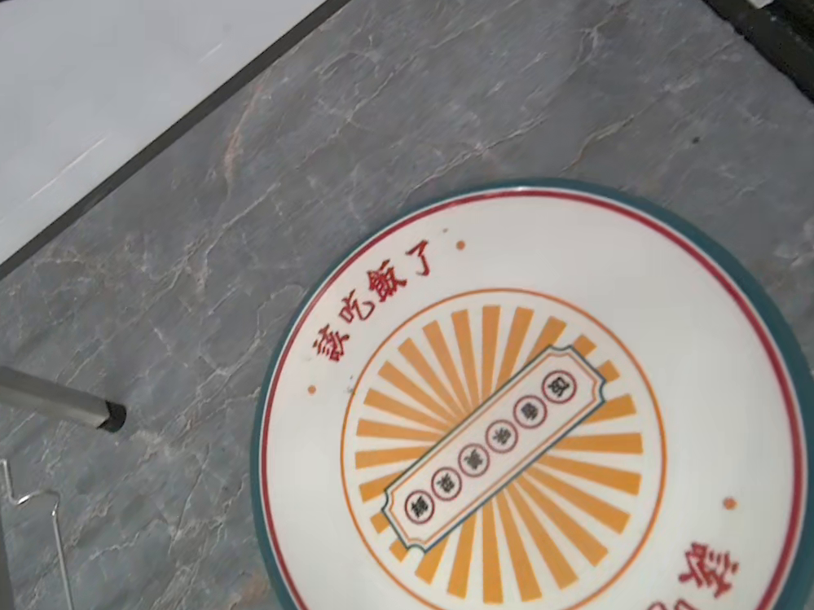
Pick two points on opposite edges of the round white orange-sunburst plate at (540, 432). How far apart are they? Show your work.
Physical span ~ 19.5 cm
Edges: (277, 587), (800, 356)
Apparent span = sqrt((800 - 277)**2 + (587 - 356)**2) = 572 px
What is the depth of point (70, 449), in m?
0.325
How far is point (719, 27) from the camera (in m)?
0.229
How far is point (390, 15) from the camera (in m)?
0.312
